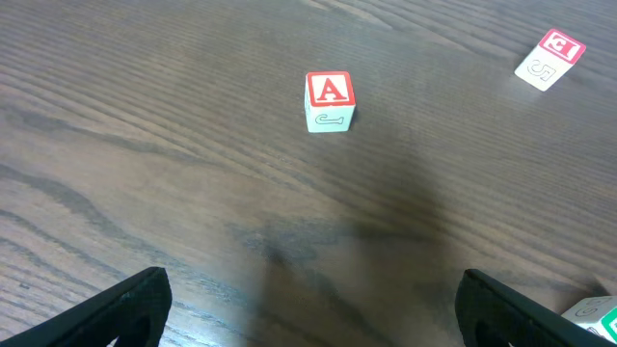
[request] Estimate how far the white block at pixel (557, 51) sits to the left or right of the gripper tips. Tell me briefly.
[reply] 190 mm right, roughly.
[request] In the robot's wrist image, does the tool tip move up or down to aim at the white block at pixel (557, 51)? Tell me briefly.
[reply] Up.
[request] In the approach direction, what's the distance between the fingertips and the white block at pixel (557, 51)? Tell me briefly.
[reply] About 186 mm.
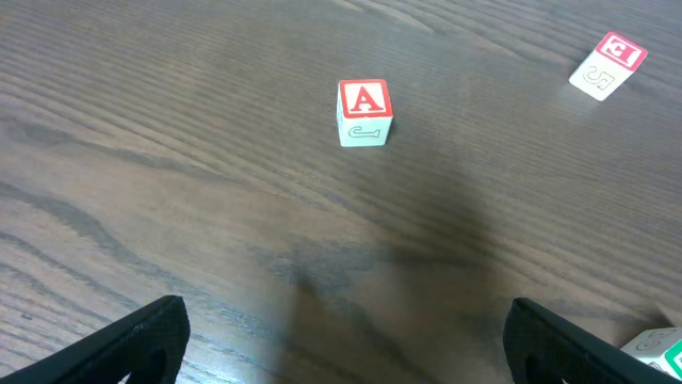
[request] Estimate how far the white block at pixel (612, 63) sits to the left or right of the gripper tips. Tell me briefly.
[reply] 187 mm right, roughly.
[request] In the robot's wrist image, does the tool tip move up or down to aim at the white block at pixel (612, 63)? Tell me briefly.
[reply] Up.
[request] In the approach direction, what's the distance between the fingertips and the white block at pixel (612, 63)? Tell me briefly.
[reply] About 184 mm.
